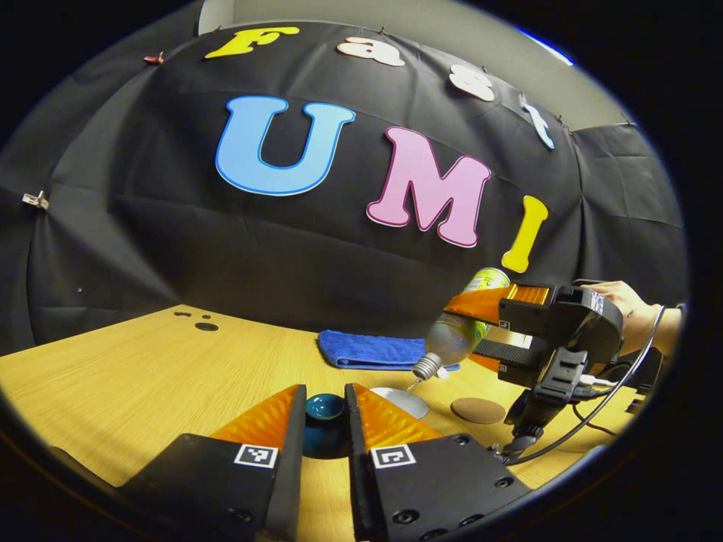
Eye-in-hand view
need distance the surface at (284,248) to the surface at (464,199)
54.1 cm.
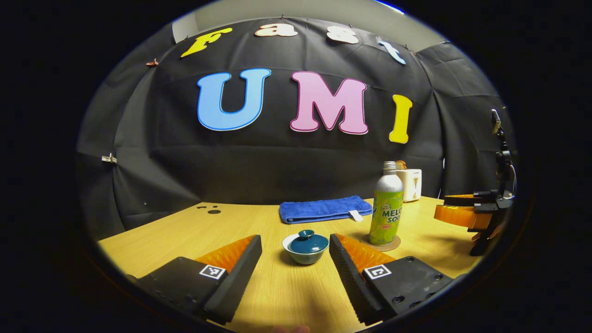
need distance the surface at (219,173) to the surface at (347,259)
59.3 cm.
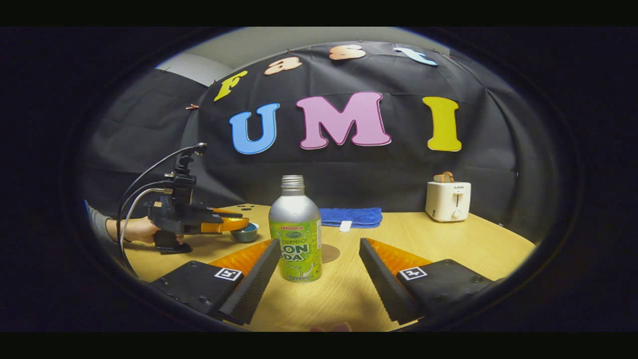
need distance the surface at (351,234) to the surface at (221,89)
112.7 cm.
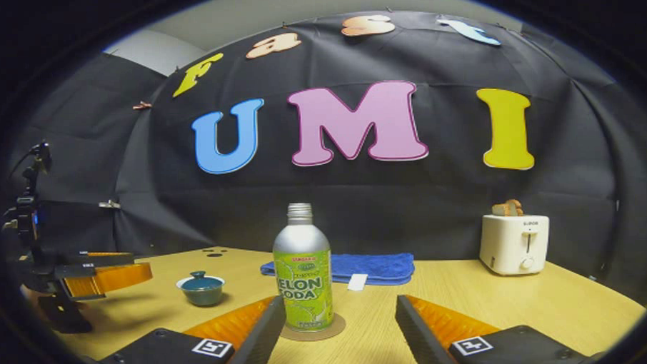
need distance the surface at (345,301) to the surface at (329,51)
74.1 cm.
